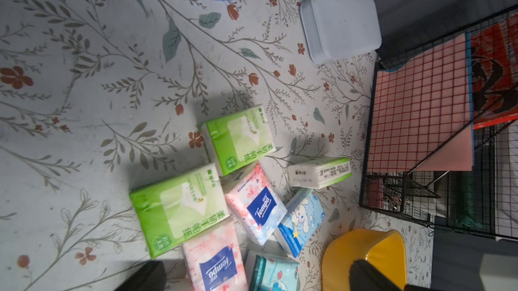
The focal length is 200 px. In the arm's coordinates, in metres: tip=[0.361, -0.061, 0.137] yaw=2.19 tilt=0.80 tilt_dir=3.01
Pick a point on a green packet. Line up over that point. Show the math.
Green packet: pixel (180, 205)
Going straight down, the gripper lands at: (192, 229)
Offset right in the picture ≈ -0.010 m
Offset up in the picture ≈ 0.019 m
Picture right, in the arm's axes = (cos(yaw), sin(yaw)) = (cos(2.19), sin(2.19)) = (-0.580, 0.814)
Picture up, in the arm's axes = (-sin(yaw), cos(yaw)) = (-0.814, -0.580)
Move = offset right * picture right + offset up * picture up = -0.010 * (-0.580, 0.814) + 0.019 * (-0.814, -0.580) = (-0.010, -0.019) m
New position = tip + move = (0.361, -0.061) + (-0.010, -0.019) = (0.351, -0.080) m
Distance to move = sqrt((-0.010)^2 + (-0.019)^2) = 0.021 m
Lined up to begin with (within 0.02 m)? 0.021 >= 0.02, so no
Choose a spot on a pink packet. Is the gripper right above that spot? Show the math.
Pink packet: pixel (212, 252)
Going straight down, the gripper lands at: (192, 229)
Offset right in the picture ≈ 0.020 m
Offset up in the picture ≈ -0.023 m
Picture right, in the arm's axes = (cos(yaw), sin(yaw)) = (cos(2.19), sin(2.19)) = (-0.580, 0.814)
Picture up, in the arm's axes = (-sin(yaw), cos(yaw)) = (-0.814, -0.580)
Move = offset right * picture right + offset up * picture up = 0.020 * (-0.580, 0.814) + (-0.023) * (-0.814, -0.580) = (0.007, 0.030) m
New position = tip + move = (0.361, -0.061) + (0.007, 0.030) = (0.368, -0.031) m
Distance to move = sqrt(0.007^2 + 0.030^2) = 0.031 m
Lined up (within 0.02 m)? 0.031 >= 0.02, so no
